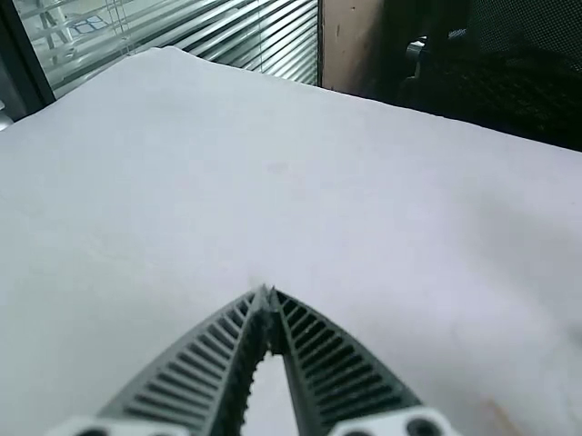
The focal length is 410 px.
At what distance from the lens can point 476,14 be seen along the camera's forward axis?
1.994 feet

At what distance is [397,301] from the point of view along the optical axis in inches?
10.56

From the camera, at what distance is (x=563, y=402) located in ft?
0.722

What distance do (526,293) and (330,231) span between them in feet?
0.449

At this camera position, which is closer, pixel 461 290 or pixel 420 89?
pixel 461 290

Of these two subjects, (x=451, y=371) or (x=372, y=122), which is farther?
(x=372, y=122)

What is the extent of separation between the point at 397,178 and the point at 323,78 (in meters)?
0.665

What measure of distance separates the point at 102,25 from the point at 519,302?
0.579 meters

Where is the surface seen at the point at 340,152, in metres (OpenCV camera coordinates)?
(0.044, -0.060, 0.379)

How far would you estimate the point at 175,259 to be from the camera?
11.79 inches

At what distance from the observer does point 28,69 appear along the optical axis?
0.458 metres

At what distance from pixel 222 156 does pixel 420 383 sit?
25.2 cm

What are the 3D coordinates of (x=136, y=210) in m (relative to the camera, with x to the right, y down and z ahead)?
(-0.127, -0.005, 0.336)

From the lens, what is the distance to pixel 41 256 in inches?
12.12

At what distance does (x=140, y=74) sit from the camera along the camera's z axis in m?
0.500

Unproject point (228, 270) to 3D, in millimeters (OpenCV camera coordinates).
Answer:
(-45, 38, 291)

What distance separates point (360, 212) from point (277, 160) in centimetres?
9.6

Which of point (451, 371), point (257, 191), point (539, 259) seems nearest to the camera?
point (451, 371)

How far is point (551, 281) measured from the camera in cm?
27.4

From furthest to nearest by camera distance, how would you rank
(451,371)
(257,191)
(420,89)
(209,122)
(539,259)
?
(420,89) > (209,122) > (257,191) > (539,259) > (451,371)

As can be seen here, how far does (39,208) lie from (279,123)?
227mm

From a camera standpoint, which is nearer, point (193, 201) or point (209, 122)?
point (193, 201)

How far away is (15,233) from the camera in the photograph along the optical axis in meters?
0.326
